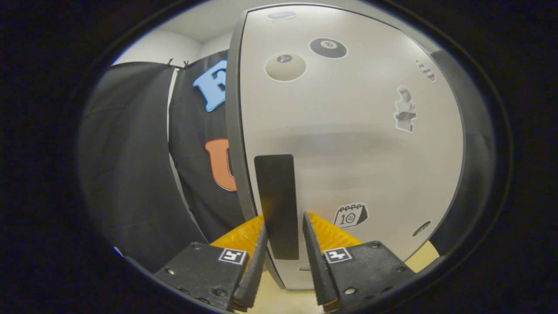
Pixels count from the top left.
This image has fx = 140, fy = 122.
Between point (257,77) and point (197,184), the nearer to the camera turns out to be point (257,77).
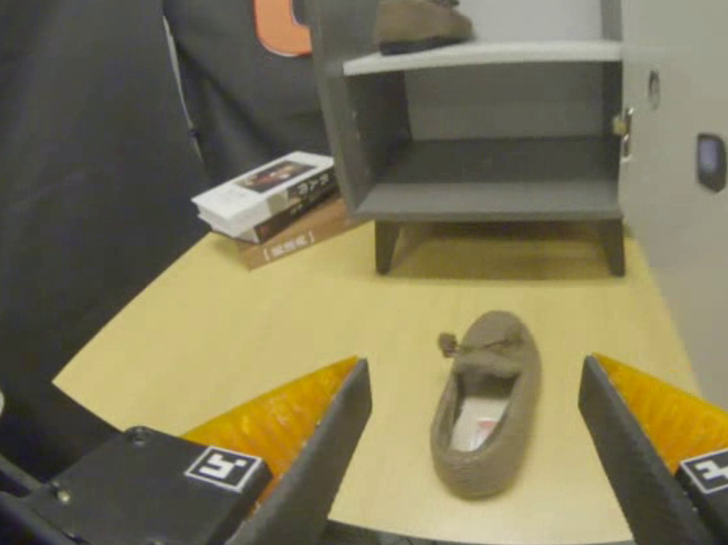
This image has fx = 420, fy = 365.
Between the white box near (274,206) and the wooden table near (211,338), the nearer to the camera turns out to be the wooden table.
